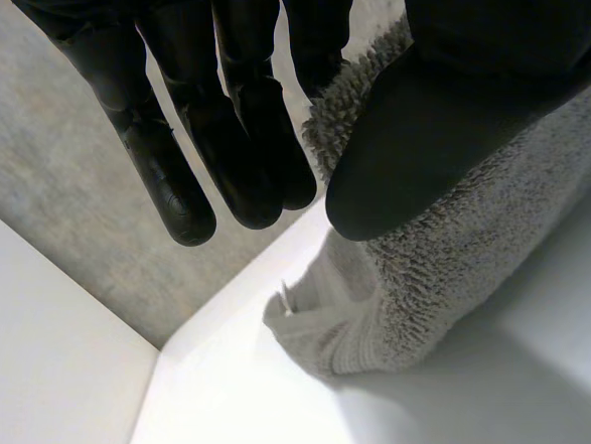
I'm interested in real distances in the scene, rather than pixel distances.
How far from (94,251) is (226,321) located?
0.280 metres

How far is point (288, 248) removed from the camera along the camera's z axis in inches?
24.52

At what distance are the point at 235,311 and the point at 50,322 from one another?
0.253 metres

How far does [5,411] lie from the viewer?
1.328ft

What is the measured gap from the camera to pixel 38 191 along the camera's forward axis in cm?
63.8

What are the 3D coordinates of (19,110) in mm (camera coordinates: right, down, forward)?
(-420, -170, 610)

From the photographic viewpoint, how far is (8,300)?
1.699 feet

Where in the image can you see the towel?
(463, 250)

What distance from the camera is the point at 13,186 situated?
631 millimetres

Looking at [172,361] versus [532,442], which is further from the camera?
[172,361]

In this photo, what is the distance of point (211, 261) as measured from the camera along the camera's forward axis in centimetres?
70.4

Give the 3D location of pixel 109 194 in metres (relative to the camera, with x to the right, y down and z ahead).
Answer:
(-0.307, -0.044, 0.656)

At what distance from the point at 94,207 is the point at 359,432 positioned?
0.585m

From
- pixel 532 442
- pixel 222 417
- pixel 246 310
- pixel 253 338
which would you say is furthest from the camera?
pixel 246 310

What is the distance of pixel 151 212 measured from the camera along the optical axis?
2.204 feet

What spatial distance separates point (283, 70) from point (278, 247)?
291 millimetres

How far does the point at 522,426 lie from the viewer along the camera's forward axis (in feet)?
0.544

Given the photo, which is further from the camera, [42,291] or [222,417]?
[42,291]
